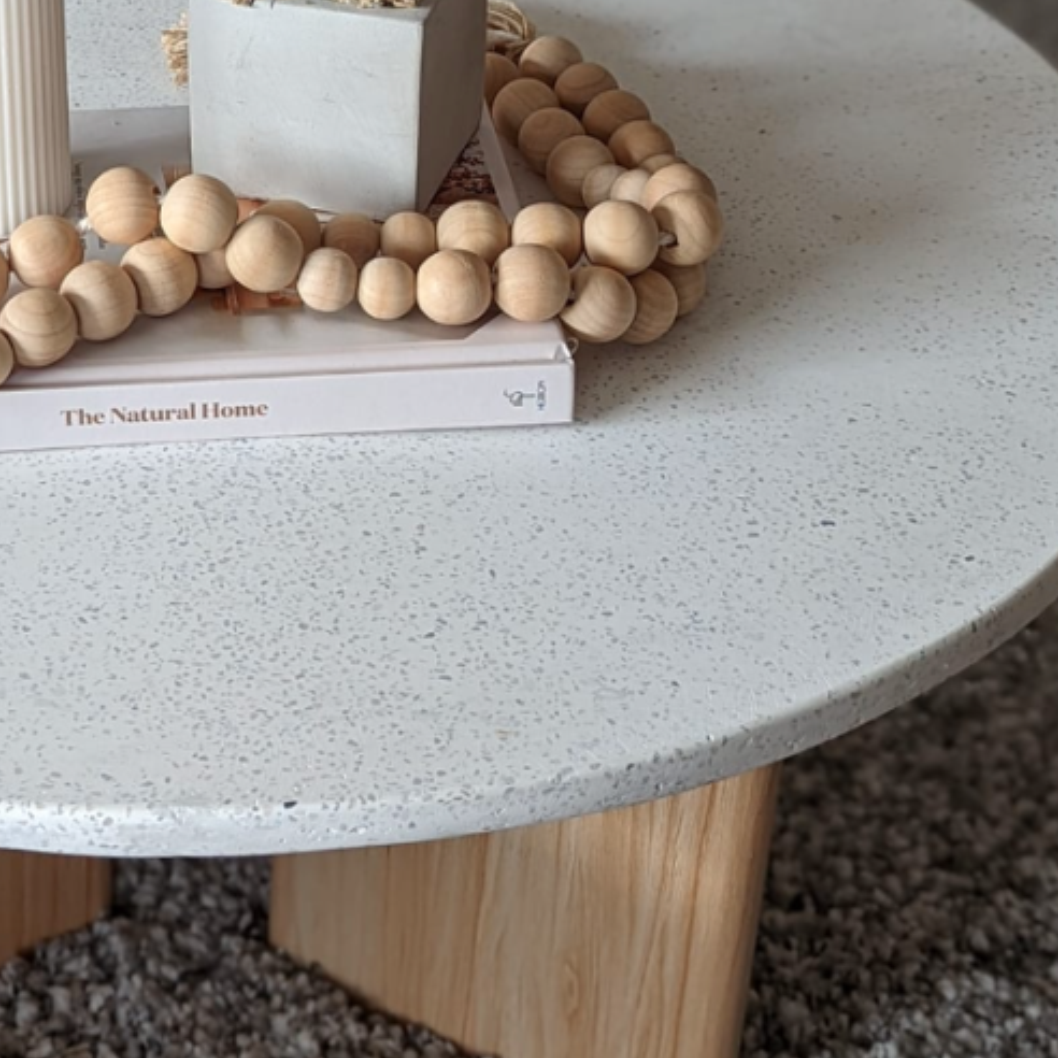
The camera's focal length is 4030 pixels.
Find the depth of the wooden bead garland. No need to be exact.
It's about 1.3 m away.

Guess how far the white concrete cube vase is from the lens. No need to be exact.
It's 1.4 m away.

